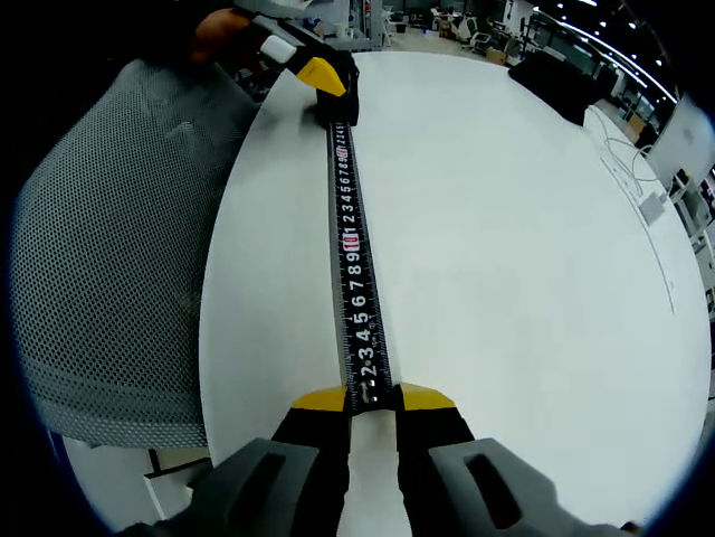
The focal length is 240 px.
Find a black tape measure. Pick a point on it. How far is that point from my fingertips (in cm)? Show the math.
Where the fingertips would meet: pixel (373, 383), depth ≈ 12.5 cm
Black tape measure: pixel (361, 335), depth ≈ 12.6 cm
Ahead = object depth - fingertip depth = 12.6 - 12.5 = 0.1 cm
Right of the fingertips ≈ -0.7 cm
Down from the fingertips ≈ -2.9 cm
Distance = √(ahead² + right² + down²) = √(0.1² + (-0.7)² + (-2.9)²) = 3.0 cm
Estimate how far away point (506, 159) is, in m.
0.203
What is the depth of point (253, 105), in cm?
26.9
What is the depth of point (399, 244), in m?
0.164
